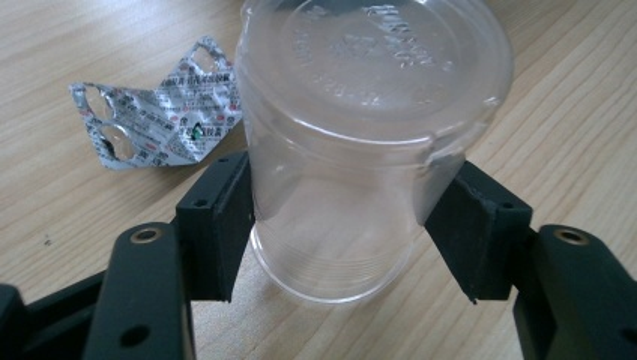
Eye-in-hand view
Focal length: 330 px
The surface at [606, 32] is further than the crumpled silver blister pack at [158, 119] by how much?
5.8 centimetres
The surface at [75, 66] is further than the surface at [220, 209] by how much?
11.6 centimetres
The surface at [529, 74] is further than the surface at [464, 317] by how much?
6.9 centimetres
